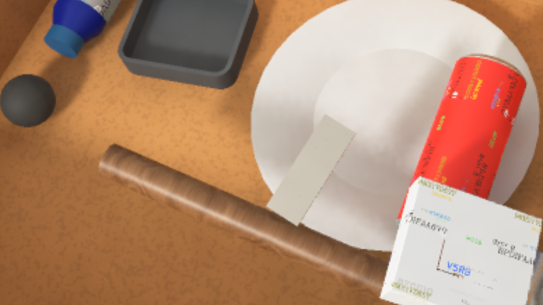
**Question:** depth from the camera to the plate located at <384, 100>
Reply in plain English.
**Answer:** Maybe 69.9 centimetres.

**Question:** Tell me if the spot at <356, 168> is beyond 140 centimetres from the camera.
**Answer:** Nope.

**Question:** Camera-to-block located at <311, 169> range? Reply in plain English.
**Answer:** The camera is 58.6 centimetres from the block located at <311, 169>.

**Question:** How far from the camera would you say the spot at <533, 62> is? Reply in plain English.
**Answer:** 69.2 centimetres or so.

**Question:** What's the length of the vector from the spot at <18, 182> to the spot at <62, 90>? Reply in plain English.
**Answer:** About 8.5 centimetres, straight-line.

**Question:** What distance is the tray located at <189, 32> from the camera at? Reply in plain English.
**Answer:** Its depth is about 76.1 centimetres.

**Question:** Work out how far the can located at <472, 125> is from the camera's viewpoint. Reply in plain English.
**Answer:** 59.9 centimetres, roughly.

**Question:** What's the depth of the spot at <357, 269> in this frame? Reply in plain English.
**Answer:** 57.8 centimetres, roughly.

